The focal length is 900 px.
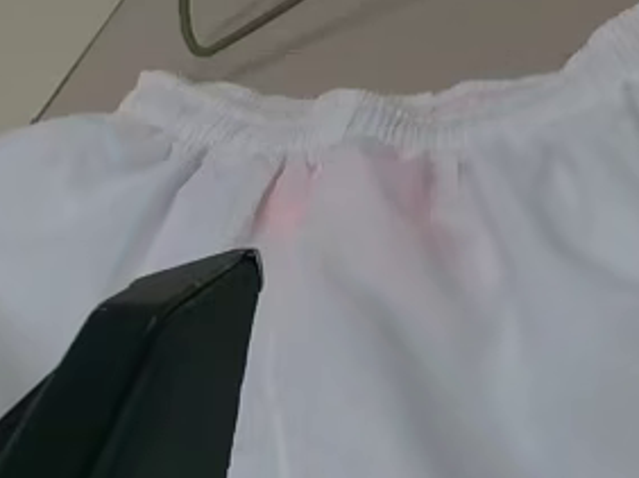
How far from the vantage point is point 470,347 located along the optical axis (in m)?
0.267

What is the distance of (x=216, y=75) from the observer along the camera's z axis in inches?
16.18

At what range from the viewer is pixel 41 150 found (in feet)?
1.319

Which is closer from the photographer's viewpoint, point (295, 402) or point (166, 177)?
point (295, 402)

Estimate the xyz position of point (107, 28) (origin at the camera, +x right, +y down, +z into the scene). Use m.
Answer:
(-0.105, -0.106, 0.472)

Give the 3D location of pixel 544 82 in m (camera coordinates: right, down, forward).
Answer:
(0.083, -0.058, 0.324)

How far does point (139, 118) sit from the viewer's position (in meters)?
0.396

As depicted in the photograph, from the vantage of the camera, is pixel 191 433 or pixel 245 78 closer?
pixel 191 433

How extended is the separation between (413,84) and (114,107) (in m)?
0.143

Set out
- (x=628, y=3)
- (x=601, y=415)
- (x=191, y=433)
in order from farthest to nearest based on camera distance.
(x=628, y=3), (x=601, y=415), (x=191, y=433)

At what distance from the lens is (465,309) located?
27.6 cm

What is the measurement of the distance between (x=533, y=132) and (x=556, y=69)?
38 millimetres

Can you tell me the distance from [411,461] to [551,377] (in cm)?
4.7

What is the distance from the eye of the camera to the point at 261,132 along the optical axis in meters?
0.362

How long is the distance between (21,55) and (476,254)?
298 millimetres

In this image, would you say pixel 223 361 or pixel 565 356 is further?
pixel 565 356

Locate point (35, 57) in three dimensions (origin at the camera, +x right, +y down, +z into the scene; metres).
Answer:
(-0.141, -0.092, 0.478)

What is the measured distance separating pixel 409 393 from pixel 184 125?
17.1 centimetres

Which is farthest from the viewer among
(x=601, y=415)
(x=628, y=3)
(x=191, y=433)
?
(x=628, y=3)

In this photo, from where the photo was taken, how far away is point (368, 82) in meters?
0.368

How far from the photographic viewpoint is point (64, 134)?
403mm

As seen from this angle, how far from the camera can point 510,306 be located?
27.1 cm

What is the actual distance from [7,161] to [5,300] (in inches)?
3.15
